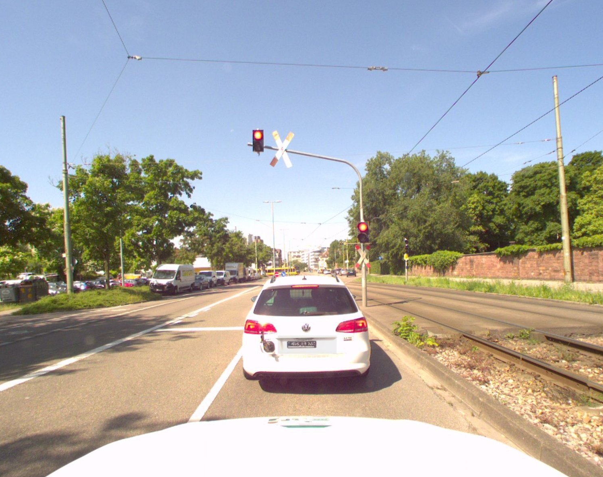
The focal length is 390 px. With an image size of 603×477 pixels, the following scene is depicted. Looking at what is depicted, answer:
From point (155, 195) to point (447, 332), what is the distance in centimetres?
2951

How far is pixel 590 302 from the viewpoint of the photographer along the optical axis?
11547 mm

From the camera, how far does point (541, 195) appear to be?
251 feet

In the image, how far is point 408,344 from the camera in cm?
689

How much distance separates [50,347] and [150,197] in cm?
2644

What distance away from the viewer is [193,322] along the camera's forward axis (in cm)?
1167

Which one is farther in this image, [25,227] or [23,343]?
[25,227]

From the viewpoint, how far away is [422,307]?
12.9 metres

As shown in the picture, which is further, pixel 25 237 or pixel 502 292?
pixel 25 237

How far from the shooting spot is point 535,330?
7731 mm

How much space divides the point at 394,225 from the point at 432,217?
18.9ft

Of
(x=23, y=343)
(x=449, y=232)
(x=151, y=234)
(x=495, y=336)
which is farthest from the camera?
(x=449, y=232)

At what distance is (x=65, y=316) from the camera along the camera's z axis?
644 inches

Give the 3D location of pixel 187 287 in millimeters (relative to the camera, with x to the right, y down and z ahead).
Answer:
(-9872, 4206, 33320)

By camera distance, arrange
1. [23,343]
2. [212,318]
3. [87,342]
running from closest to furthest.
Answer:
1. [87,342]
2. [23,343]
3. [212,318]

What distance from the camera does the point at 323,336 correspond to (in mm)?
4721

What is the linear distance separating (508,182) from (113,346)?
8473cm

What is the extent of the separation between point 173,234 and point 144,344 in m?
26.9

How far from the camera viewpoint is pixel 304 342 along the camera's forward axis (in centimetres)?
473

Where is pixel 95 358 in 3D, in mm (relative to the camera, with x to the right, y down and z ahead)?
(-3749, 2159, 6869)

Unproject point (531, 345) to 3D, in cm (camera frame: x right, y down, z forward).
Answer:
(433, 200, 730)

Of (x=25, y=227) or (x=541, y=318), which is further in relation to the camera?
(x=25, y=227)

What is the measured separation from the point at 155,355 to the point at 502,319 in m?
7.82
